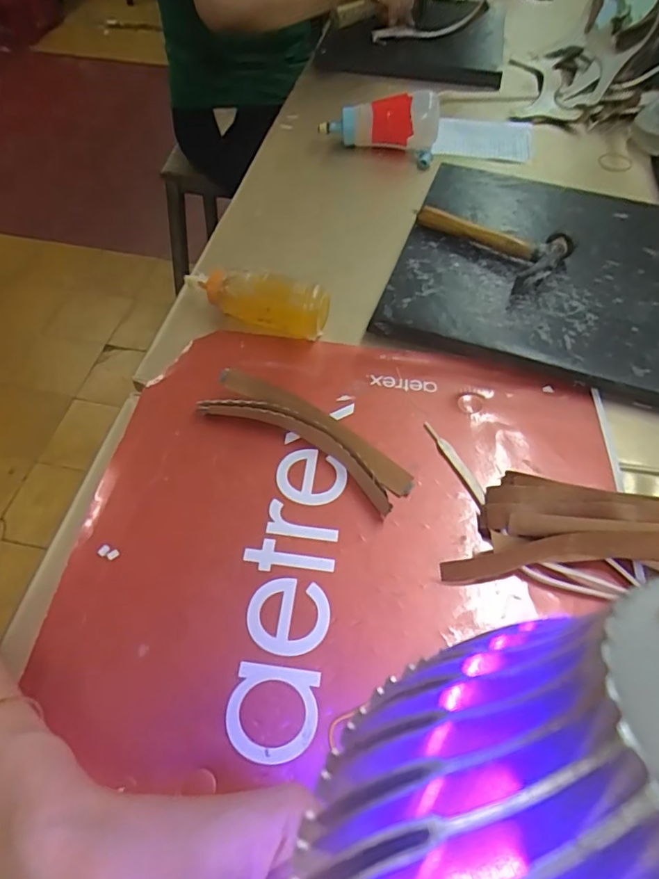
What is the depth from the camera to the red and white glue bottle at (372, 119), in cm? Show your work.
Opposite edges: (319, 125), (438, 125)
True size across the view ≈ 15.9 cm
Apparent size = 438 - 319 = 119 px
Focal length ≈ 520 px
Depth = focal length · true size / apparent size = 520 · 15.9 / 119 = 69.5 cm
